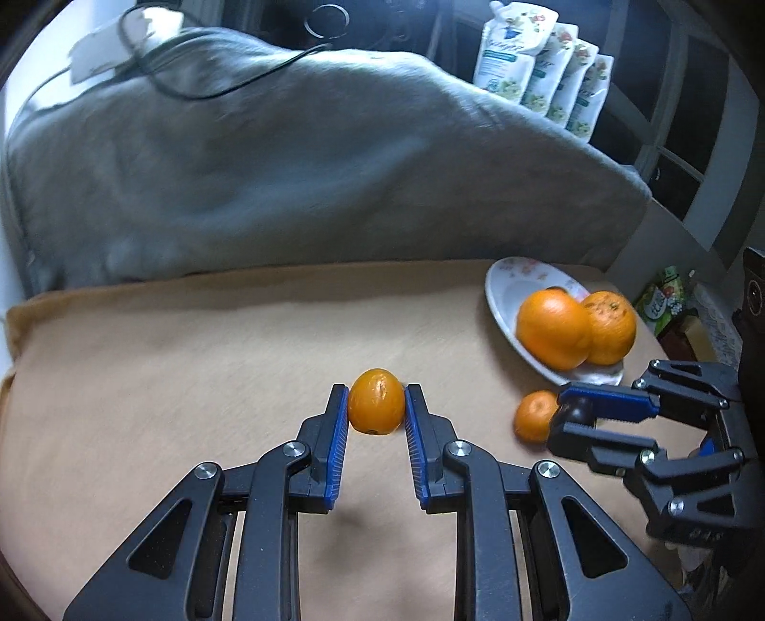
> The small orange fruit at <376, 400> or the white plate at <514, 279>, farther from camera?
white plate
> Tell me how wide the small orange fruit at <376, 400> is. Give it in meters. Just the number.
0.022
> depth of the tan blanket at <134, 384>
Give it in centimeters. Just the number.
15.4
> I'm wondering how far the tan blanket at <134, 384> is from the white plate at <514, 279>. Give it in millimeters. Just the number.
363
